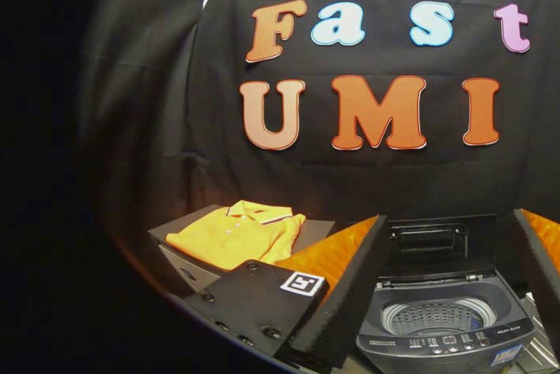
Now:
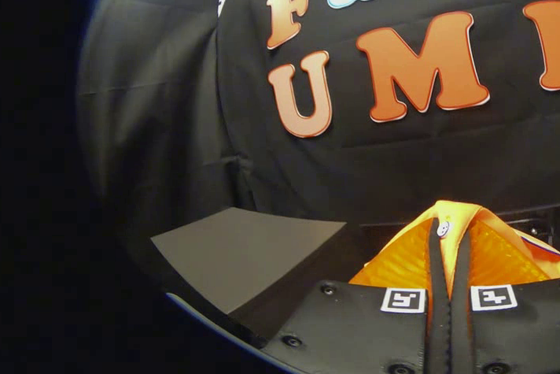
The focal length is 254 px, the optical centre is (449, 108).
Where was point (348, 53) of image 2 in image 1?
[322, 87]
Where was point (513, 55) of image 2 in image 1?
[447, 115]
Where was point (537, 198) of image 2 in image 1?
[448, 221]
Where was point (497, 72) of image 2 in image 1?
[435, 127]
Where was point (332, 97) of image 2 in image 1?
[301, 121]
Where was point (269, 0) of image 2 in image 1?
[256, 12]
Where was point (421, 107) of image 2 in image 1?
[374, 144]
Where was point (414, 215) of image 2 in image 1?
[352, 223]
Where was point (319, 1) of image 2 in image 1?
[304, 31]
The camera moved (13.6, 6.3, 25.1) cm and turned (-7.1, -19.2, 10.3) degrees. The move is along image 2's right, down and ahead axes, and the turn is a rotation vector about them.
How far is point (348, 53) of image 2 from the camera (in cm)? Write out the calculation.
In image 1: (322, 87)
Lens distortion: too large to triangulate
Depth by eye ~ 79.4 cm
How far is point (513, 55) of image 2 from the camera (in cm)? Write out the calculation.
In image 1: (447, 115)
Lens distortion: too large to triangulate
Depth by eye ~ 74.2 cm
